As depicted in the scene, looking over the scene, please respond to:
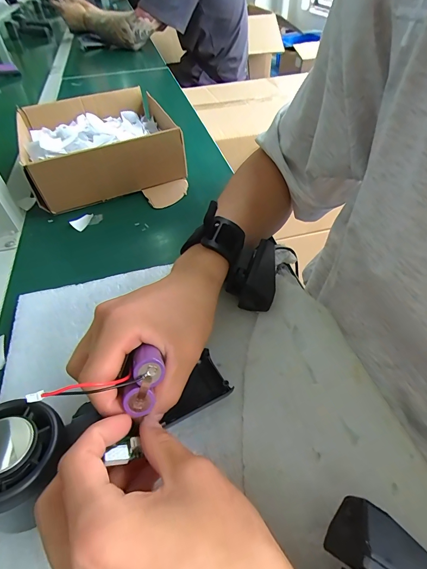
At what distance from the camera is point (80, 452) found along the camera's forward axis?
5.65 inches

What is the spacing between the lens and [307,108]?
0.897 feet

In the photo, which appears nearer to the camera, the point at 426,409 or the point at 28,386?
the point at 426,409

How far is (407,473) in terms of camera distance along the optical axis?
197 mm

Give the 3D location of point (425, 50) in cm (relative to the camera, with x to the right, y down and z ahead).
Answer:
(11.8, -13.0, 17.3)

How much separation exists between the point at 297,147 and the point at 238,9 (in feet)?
3.794

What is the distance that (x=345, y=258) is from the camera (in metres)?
0.252

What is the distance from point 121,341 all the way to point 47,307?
0.508 ft

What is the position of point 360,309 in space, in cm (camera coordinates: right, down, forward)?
(12.0, 2.1, 25.2)

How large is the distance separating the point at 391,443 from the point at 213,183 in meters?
0.371

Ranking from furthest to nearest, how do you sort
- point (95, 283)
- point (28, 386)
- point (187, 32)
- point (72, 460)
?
point (187, 32)
point (95, 283)
point (28, 386)
point (72, 460)

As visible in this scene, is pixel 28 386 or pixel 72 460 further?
pixel 28 386

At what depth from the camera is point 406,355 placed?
0.229 m

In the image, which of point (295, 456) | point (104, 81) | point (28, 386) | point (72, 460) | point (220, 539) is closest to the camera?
point (220, 539)

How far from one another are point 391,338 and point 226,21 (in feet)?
4.222

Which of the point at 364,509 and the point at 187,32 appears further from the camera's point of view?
the point at 187,32

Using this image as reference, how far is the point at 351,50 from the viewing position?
0.701ft

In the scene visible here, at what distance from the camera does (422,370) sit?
0.219 meters

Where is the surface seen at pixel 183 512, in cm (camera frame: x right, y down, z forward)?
(-1.2, 9.3, 12.6)

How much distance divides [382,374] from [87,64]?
4.430 feet

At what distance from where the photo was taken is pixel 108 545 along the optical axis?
11.1cm

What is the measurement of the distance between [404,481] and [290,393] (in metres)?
0.083

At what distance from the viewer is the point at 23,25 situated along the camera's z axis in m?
1.315
